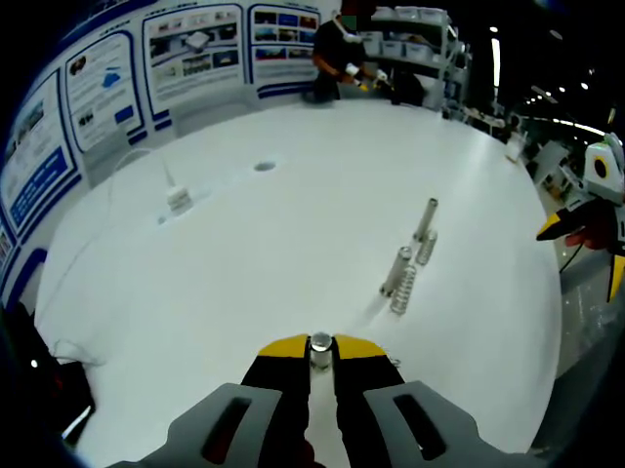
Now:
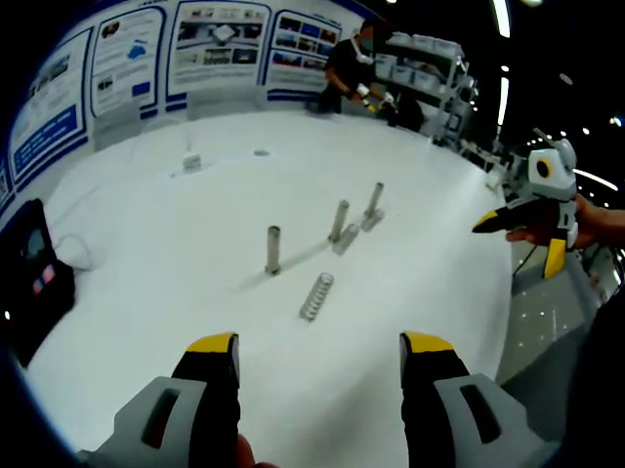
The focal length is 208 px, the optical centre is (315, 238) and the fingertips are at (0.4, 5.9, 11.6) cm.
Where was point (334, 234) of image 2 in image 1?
[390, 287]
